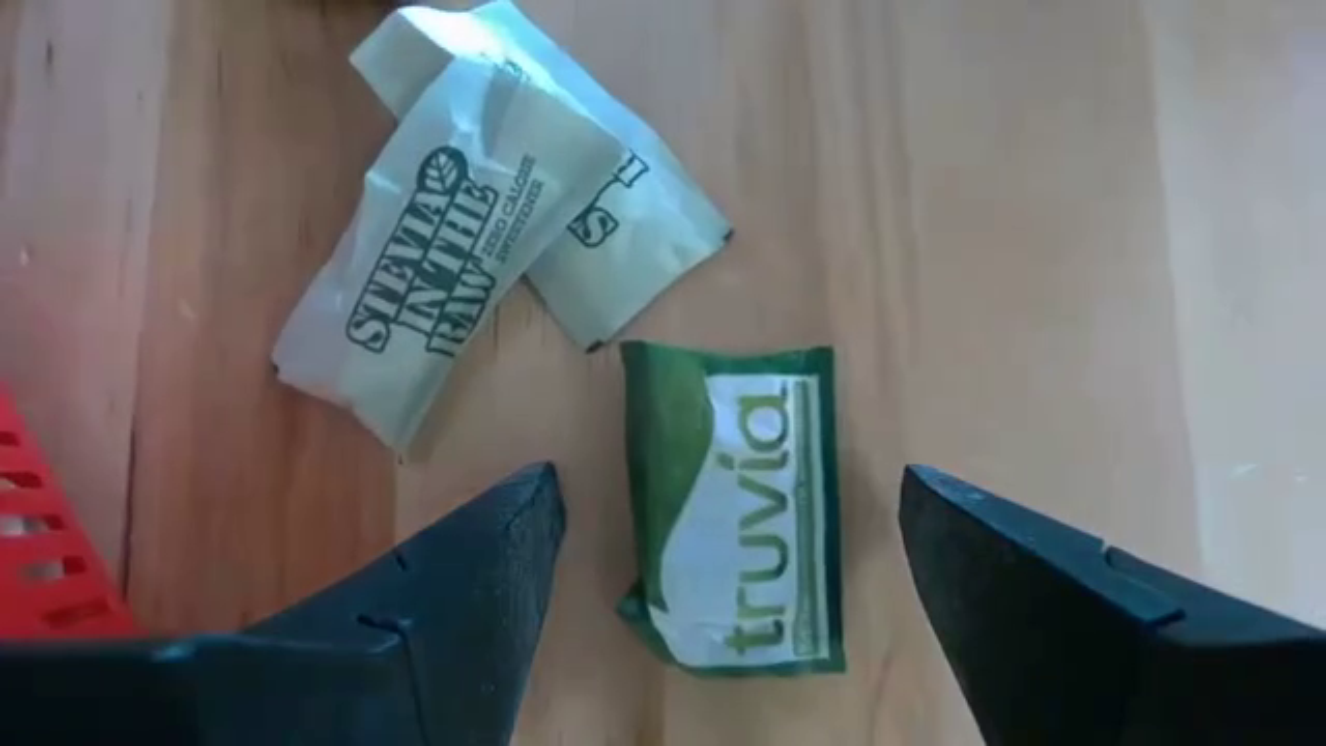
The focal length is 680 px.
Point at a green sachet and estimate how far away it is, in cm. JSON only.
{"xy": [730, 604], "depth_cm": 10.6}
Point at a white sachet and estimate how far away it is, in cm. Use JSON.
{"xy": [494, 164], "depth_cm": 10.7}
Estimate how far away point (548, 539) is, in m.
0.101
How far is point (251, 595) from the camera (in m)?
0.106
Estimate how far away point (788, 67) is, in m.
0.121
